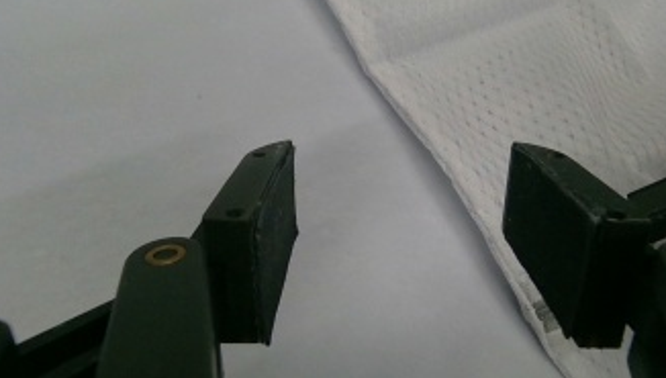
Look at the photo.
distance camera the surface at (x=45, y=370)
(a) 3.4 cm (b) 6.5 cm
b
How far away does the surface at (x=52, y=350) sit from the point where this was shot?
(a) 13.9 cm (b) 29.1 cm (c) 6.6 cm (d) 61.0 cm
c
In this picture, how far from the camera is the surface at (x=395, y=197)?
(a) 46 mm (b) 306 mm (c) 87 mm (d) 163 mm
d
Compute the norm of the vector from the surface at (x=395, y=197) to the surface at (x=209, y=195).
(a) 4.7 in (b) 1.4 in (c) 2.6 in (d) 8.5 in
c
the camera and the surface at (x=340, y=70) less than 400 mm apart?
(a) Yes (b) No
a
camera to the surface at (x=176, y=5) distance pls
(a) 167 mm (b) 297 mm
a
